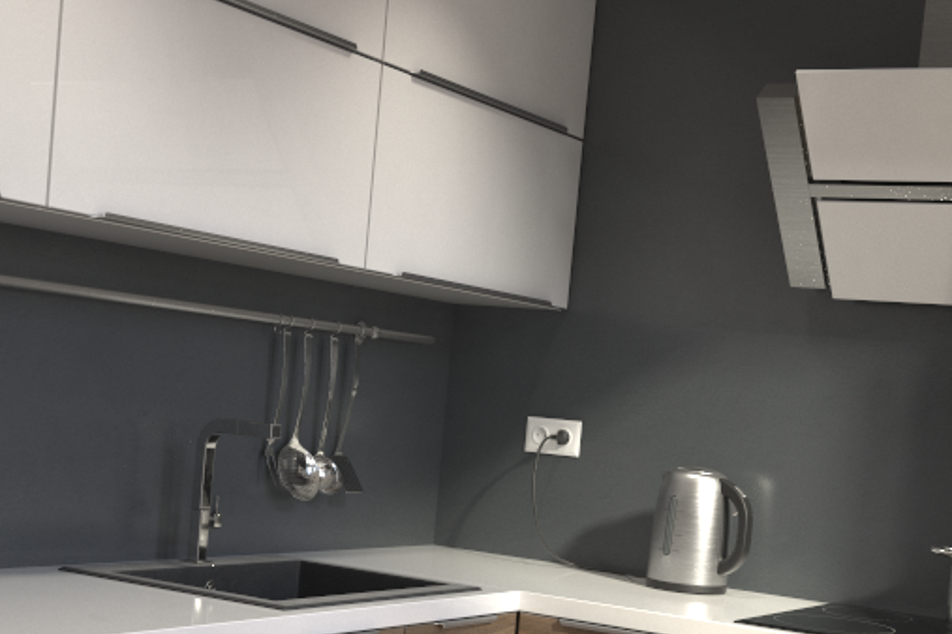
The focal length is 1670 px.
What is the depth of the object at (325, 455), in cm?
360.8
